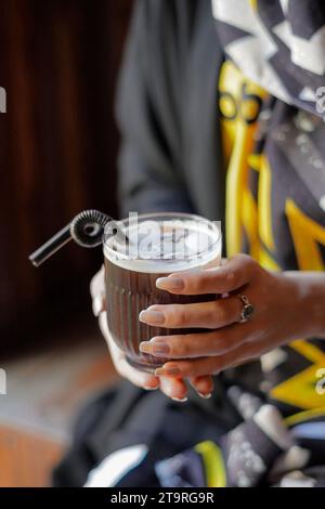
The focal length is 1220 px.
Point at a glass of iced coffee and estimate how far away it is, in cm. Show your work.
Pixel: (151, 264)
Endpoints: (118, 346), (181, 213)
Size in pixels = √((181 - 118)² + (346 - 213)²) = 147 px
Real size ≈ 9.8 cm
Distance from the camera = focal length · real size / size in pixels = 1220 · 9.8 / 147 = 81.3 cm
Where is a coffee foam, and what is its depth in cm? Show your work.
Pixel: (165, 246)
Endpoints: (104, 250), (220, 243)
Size in pixels = √((220 - 104)² + (250 - 243)²) = 116 px
Real size ≈ 7.8 cm
Distance from the camera = focal length · real size / size in pixels = 1220 · 7.8 / 116 = 82.0 cm
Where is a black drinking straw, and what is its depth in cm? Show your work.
Pixel: (79, 234)
Endpoints: (29, 257), (115, 221)
Size in pixels = √((115 - 29)² + (257 - 221)²) = 93 px
Real size ≈ 6.3 cm
Distance from the camera = focal length · real size / size in pixels = 1220 · 6.3 / 93 = 82.6 cm
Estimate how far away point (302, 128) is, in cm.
95.1
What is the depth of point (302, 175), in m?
0.943
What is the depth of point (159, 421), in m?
1.037
